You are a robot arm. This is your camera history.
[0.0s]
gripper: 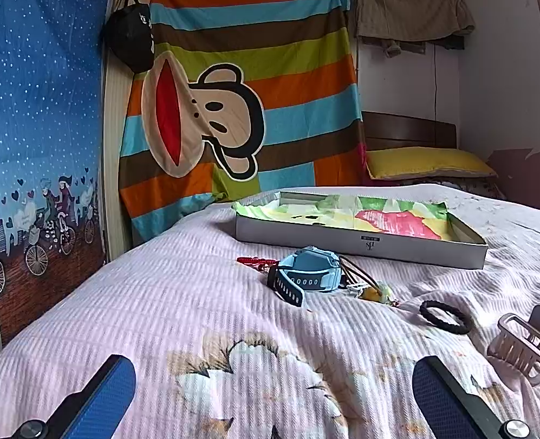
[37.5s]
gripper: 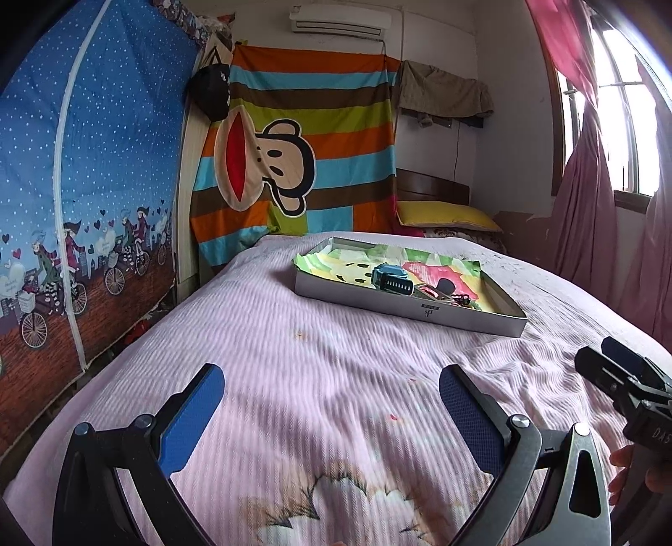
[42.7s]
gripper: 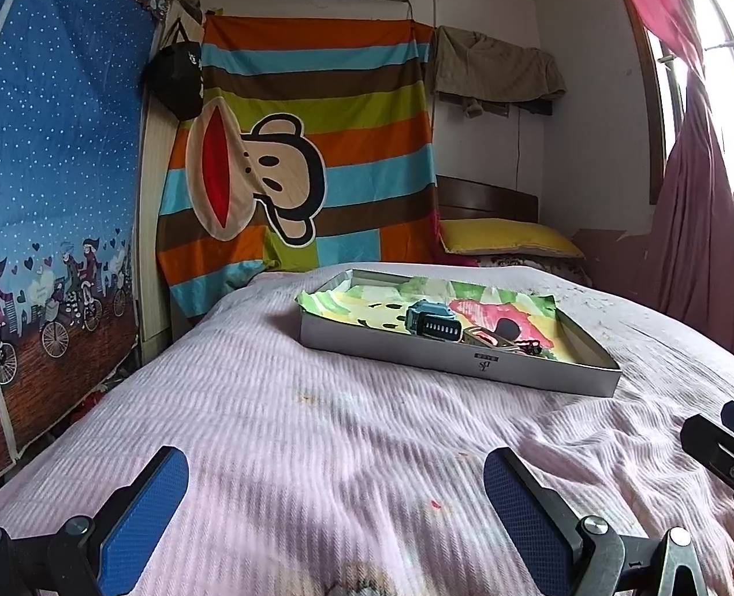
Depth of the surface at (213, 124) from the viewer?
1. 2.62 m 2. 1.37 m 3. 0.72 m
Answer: 2
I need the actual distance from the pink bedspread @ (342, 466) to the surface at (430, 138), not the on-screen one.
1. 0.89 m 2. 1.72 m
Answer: 2
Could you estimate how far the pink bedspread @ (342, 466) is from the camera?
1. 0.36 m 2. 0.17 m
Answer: 2
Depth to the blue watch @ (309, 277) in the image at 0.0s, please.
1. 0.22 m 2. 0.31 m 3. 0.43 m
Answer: 2
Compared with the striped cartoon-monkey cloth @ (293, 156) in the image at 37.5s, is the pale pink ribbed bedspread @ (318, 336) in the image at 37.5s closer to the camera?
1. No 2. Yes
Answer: 2
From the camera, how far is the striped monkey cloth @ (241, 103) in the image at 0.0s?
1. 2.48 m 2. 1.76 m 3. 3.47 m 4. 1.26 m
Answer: 2
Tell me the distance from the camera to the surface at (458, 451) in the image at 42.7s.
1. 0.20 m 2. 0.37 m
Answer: 1
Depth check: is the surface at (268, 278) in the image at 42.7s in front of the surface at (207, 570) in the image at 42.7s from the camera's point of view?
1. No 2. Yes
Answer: 1
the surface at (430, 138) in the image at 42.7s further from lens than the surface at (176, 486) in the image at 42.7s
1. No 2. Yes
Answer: 2
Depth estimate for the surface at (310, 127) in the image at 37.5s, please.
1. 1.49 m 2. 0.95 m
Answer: 1
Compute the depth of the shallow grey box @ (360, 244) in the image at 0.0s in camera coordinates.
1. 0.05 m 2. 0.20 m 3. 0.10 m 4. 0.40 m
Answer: 4
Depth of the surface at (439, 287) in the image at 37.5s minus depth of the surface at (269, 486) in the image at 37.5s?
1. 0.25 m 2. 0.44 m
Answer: 1
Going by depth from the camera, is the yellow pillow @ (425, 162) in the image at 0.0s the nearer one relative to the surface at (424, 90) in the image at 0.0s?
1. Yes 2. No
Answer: 1
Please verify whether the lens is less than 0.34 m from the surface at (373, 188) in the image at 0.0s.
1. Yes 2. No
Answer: 2
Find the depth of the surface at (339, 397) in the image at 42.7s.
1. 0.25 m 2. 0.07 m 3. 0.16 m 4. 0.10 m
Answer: 1
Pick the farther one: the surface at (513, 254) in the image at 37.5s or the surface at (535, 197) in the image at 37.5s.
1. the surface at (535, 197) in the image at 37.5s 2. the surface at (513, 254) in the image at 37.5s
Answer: 2
